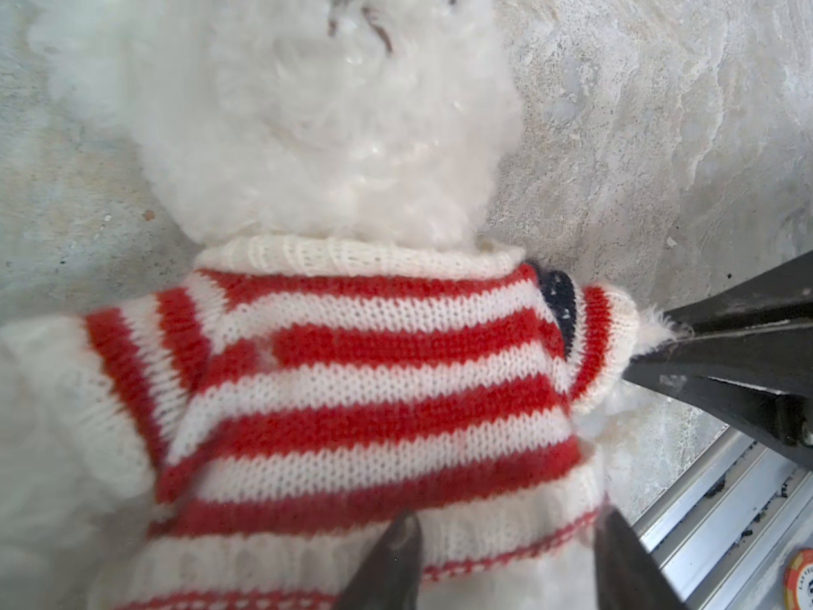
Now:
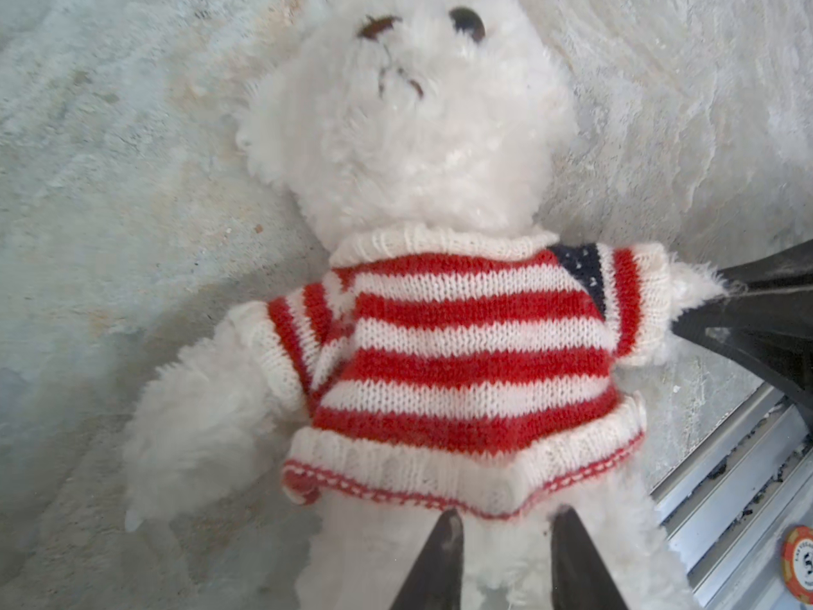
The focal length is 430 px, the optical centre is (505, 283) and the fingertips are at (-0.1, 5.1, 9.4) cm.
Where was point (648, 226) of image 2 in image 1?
[643, 207]
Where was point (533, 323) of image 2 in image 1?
[492, 362]
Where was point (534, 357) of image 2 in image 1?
[490, 402]
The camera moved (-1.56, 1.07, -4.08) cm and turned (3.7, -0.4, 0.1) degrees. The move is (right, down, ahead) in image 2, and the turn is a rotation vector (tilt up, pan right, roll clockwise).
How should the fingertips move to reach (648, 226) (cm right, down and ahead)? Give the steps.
Match in image 1: (643, 207)
Lens distortion: small
With the camera's turn undone = (643, 207) rotated by (-3.7, 0.4, -0.1) degrees = (645, 235)
Shift in y = 235 - 226 = 9 px, too small to triangulate
Depth ≈ 29.2 cm
Right of the camera ≈ 9.7 cm
Down from the camera ≈ -3.6 cm
From the fingertips = (right, down, depth) - fingertips = (9.7, -3.6, 29.2) - (-0.1, 5.1, 9.4) = (9.8, -8.7, 19.8) cm
Is that point where the fingertips would close? no
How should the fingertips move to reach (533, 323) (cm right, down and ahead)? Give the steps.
Match in image 1: (492, 362)
Lens distortion: small
With the camera's turn undone = (492, 362) rotated by (-3.7, 0.4, -0.1) degrees = (495, 391)
Shift in y = 391 - 323 = 68 px
Pixels from centre = 391 - 283 = 108 px
Depth = (focal length * move down - pixels from centre * move ahead) / shift = (430 * 1.07 - 108 * (-4.08)) / 68 = (460.1 - (-440.64)) / 68 = 900.74 / 68 = 13.2 cm
Right of the camera = (x - centre x) * depth / focal length = (533 - 505) * 13.2 / 430 = 0.9 cm
Down from the camera = (y - centre y) * depth / focal length = (323 - 283) * 13.2 / 430 = 1.2 cm
From the fingertips = (right, down, depth) - fingertips = (0.9, 1.2, 13.2) - (-0.1, 5.1, 9.4) = (1.0, -3.9, 3.8) cm
Is that point where the fingertips would close? no
